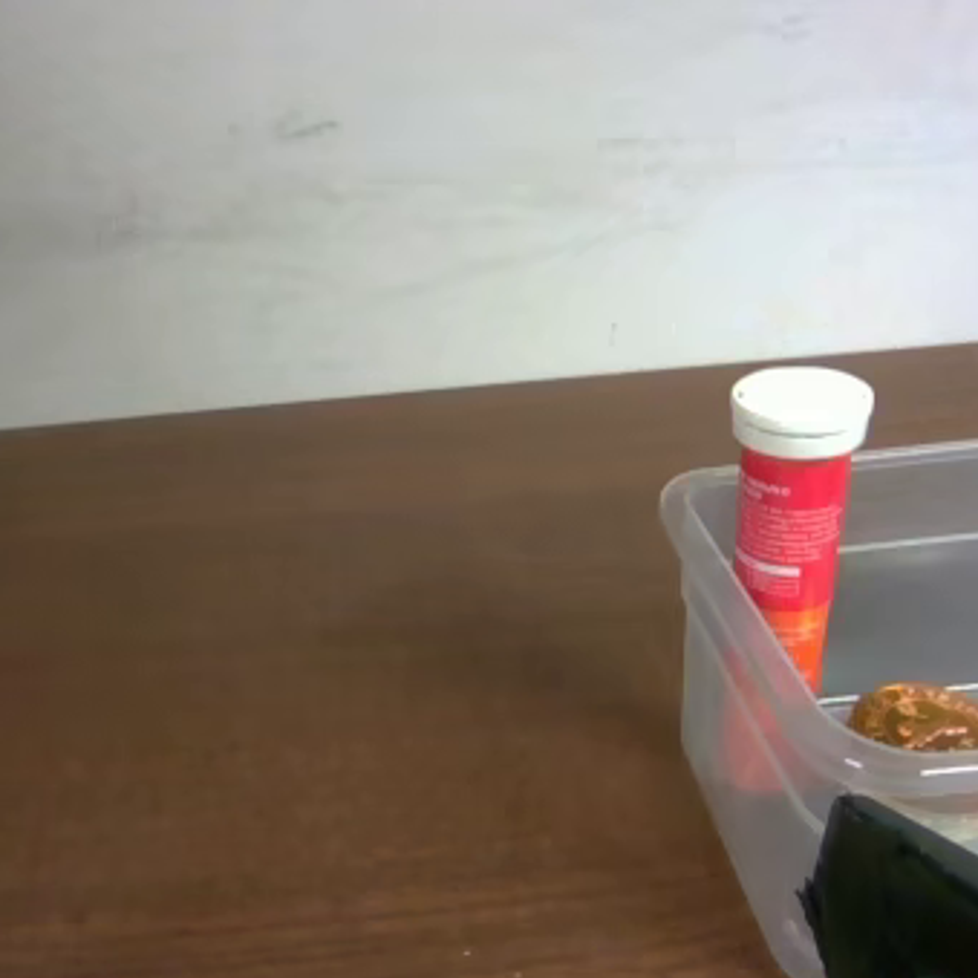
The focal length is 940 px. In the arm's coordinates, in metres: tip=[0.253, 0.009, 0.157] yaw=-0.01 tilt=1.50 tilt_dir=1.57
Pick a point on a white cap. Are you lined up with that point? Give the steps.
White cap: pixel (800, 405)
Spot straight below the gripper: below the picture
Error right in the picture ~ 0.110 m
Error up in the picture ~ 0.159 m
Picture right, in the arm's axes = (cos(yaw), sin(yaw)) = (cos(-0.01), sin(-0.01)) = (1.000, -0.010)
Picture up, in the arm's axes = (-sin(yaw), cos(yaw)) = (0.010, 1.000)
Move = error right * picture right + error up * picture up = 0.110 * (1.000, -0.010) + 0.159 * (0.010, 1.000) = (0.112, 0.158) m
Goal = tip + move = (0.253, 0.009) + (0.112, 0.158) = (0.365, 0.167) m
Distance to move = sqrt(0.112**2 + 0.158**2) = 0.194 m
Lined up (within 0.02 m)? 0.194 >= 0.02, so no
